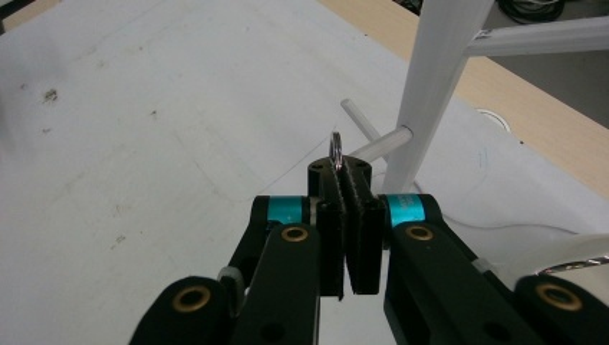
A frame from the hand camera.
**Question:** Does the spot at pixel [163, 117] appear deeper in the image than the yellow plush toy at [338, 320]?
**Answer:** I don't see the yellow plush toy anywhere in the frame.

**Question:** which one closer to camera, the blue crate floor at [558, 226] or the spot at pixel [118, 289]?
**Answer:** This image doesn't seem to have a blue crate floor in it.

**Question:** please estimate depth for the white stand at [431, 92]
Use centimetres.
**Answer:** 11.6 cm

